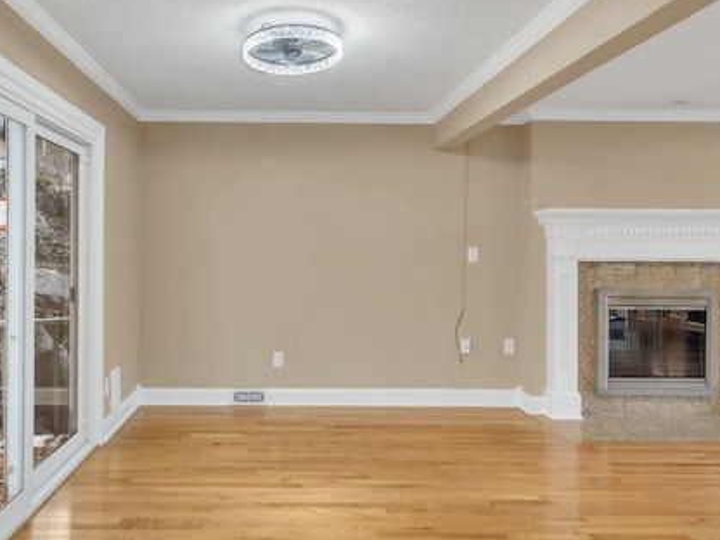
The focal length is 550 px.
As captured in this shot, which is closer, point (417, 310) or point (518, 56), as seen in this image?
point (518, 56)

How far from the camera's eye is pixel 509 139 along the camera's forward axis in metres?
4.82

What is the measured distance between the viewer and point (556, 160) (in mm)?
4640

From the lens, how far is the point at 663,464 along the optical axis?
3752 mm

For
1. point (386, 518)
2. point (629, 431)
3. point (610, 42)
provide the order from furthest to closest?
point (629, 431)
point (386, 518)
point (610, 42)

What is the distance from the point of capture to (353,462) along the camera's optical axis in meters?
3.48

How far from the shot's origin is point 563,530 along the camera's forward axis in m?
2.81

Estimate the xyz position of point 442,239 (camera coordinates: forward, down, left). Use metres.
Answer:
(4.78, -0.26, -0.68)

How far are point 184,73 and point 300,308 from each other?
213cm

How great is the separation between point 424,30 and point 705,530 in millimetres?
2783

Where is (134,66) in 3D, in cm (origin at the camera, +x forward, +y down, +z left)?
(321, -126, 140)

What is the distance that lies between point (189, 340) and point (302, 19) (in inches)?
114

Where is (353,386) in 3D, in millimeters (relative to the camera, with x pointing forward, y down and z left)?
(4736, 988, 71)

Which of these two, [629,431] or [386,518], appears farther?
[629,431]

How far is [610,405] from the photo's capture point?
4.80 meters

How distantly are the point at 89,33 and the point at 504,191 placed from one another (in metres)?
3.46

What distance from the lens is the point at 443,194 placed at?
4775 mm

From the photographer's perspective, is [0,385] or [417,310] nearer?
[0,385]

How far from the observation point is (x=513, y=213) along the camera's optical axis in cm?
487

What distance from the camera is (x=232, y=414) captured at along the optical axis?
4.35 meters

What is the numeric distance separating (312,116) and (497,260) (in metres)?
1.98

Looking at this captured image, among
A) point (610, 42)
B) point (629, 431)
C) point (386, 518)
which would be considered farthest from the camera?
point (629, 431)

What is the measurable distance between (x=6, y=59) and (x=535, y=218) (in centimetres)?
388
